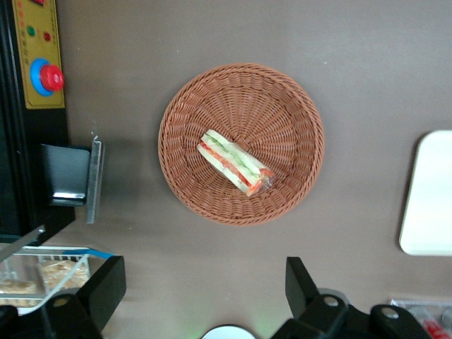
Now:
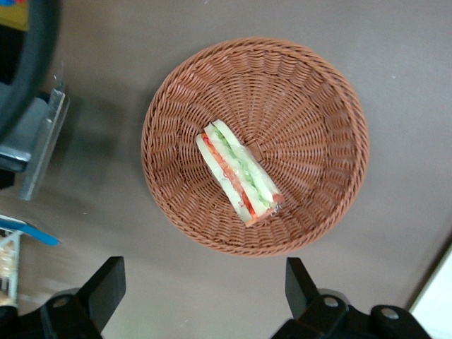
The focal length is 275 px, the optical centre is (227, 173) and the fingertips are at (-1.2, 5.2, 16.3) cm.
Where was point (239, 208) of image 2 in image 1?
[239, 184]
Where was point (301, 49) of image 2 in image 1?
[251, 65]
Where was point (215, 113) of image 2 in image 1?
[205, 125]
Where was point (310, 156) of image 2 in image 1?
[283, 136]
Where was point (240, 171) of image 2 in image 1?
[233, 160]
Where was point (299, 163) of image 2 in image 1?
[277, 144]
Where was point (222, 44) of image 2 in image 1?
[197, 77]
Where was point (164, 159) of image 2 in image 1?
[178, 168]
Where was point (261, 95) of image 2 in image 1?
[235, 103]
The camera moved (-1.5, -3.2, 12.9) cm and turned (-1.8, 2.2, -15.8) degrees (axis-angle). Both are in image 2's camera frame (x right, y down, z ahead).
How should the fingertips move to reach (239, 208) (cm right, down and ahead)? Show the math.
Same point in image 1: (239, 184)
Lens distortion: small
With the camera's turn undone = (239, 184) rotated by (1.8, -2.2, 15.8) degrees = (226, 177)
Shift in y = 177 - 208 = -31 px
Pixels from centre = 177 - 173 = 4 px
Depth = (focal length × move down - pixels from centre × move ahead) / shift = (275 × (-3.2) - 4 × 12.9) / (-31) = (-880 - 51.6) / (-31) = -931.6 / (-31) = 30.1 cm
Right of the camera = (x - centre x) × depth / focal length = (239 - 227) × 30.1 / 275 = 1.3 cm
Down from the camera = (y - centre y) × depth / focal length = (208 - 173) × 30.1 / 275 = 3.8 cm
Offset = (right, down, depth) - fingertips = (1.3, 3.8, 30.1) - (-1.2, 5.2, 16.3) = (2.5, -1.4, 13.8) cm
Between the fingers? no
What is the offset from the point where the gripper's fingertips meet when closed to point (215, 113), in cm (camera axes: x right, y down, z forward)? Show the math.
Same point in image 1: (205, 125)
Lens distortion: small
With the camera's turn undone = (205, 125) rotated by (1.8, -2.2, 15.8) degrees = (210, 110)
Shift in x = 210 - 215 = -5 px, too small to triangulate
Estimated depth ≈ 38.2 cm
Right of the camera = (x - centre x) × depth / focal length = (215 - 227) × 38.2 / 275 = -1.7 cm
Down from the camera = (y - centre y) × depth / focal length = (113 - 173) × 38.2 / 275 = -8.3 cm
Offset = (right, down, depth) - fingertips = (-1.7, -8.3, 38.2) - (-1.2, 5.2, 16.3) = (-0.5, -13.5, 21.9) cm
Between the fingers? no
